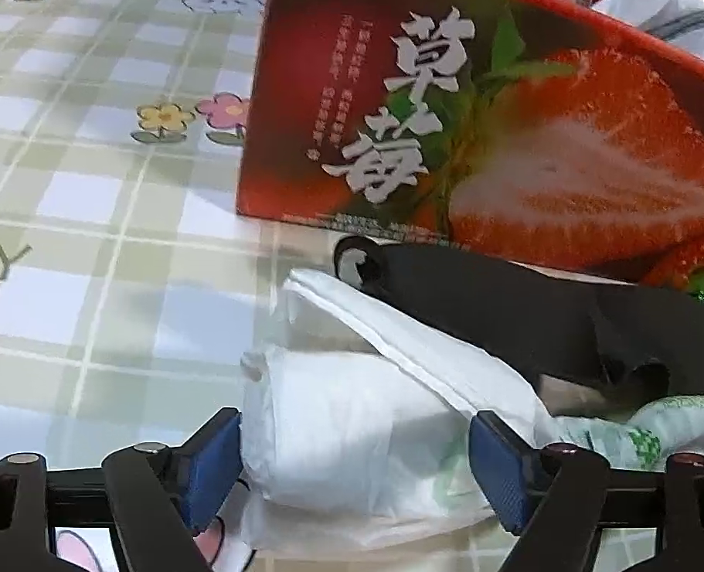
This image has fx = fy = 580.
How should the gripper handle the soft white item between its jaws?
It should close gently so that the thin material is not torn.

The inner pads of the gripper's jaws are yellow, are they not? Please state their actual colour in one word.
Blue

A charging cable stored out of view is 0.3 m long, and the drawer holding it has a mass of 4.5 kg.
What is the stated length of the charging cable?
The charging cable is stated to be 0.3 m long.

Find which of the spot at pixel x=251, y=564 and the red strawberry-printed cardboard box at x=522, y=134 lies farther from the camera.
The red strawberry-printed cardboard box at x=522, y=134.

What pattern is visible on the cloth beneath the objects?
The cloth has a checked pattern decorated with cartoon flowers.

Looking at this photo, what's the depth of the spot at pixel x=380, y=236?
25.3 cm.

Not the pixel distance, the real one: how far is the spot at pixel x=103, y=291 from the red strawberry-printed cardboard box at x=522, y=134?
16.9 cm.

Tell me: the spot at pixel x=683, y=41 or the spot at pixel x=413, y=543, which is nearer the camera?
The spot at pixel x=413, y=543.

